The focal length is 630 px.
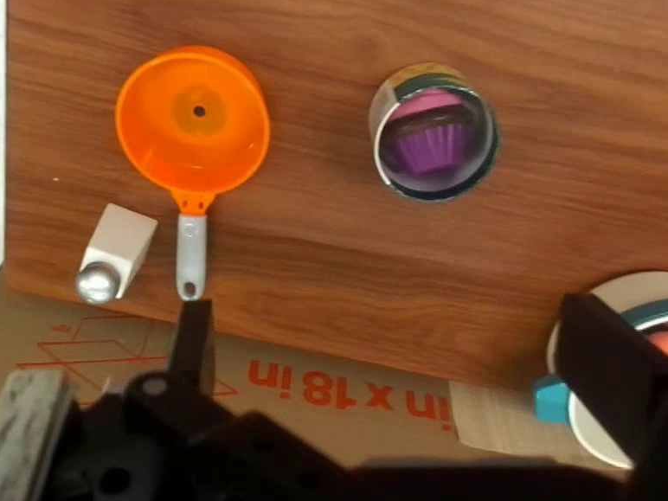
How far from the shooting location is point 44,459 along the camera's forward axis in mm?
91

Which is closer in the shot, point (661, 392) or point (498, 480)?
point (498, 480)

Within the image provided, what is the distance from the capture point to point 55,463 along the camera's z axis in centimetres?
9.4

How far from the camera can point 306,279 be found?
0.443 metres

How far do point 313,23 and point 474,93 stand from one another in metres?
0.103

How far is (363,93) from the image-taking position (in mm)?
387

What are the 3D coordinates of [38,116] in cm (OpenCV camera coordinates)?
(-18.8, -8.5, 38.7)

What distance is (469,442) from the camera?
0.488m

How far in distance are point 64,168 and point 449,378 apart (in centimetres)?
31.3

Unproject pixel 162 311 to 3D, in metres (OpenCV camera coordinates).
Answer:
(-0.126, 0.044, 0.454)

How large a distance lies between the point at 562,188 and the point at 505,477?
1.134 ft

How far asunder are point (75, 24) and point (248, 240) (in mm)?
171

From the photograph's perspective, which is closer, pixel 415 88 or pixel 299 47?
pixel 415 88

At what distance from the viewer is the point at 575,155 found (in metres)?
0.404

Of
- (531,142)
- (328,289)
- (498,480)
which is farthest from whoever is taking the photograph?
(328,289)

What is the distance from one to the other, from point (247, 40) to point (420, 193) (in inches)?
5.35

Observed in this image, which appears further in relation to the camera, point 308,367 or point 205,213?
point 308,367

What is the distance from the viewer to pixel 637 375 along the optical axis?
0.134 meters

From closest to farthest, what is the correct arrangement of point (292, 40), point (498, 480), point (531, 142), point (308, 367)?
point (498, 480)
point (292, 40)
point (531, 142)
point (308, 367)

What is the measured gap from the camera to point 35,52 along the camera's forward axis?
370 millimetres

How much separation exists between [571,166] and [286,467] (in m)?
0.364

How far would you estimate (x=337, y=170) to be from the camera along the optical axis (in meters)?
0.408

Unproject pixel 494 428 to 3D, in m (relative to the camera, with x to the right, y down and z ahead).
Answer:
(0.122, 0.137, 0.503)
